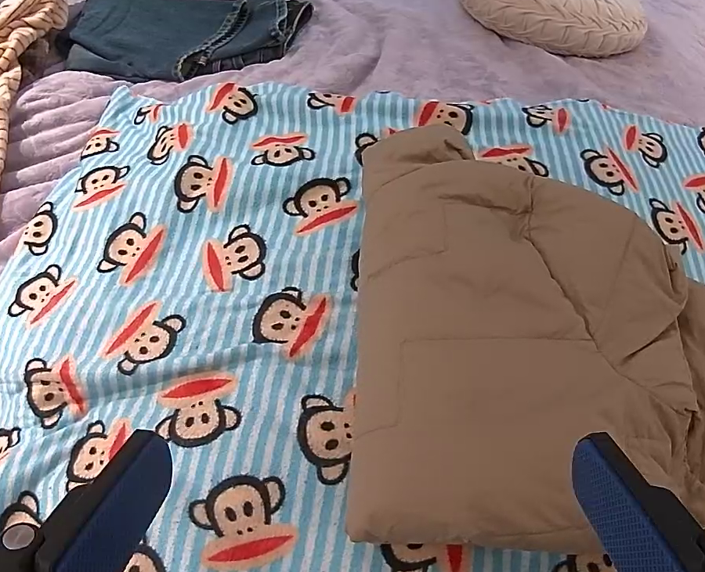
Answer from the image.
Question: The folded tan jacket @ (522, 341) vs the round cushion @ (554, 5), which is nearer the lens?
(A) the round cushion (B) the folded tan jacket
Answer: (B) the folded tan jacket

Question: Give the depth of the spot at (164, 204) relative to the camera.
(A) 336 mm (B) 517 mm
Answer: (B) 517 mm

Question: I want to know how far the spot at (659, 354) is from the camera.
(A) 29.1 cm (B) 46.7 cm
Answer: (A) 29.1 cm

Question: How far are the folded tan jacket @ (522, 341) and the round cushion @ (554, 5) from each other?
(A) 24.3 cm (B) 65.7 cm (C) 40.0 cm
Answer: (B) 65.7 cm

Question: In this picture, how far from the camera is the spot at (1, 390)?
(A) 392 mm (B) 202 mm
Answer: (A) 392 mm

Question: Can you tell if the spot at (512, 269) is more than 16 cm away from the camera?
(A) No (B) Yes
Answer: (B) Yes

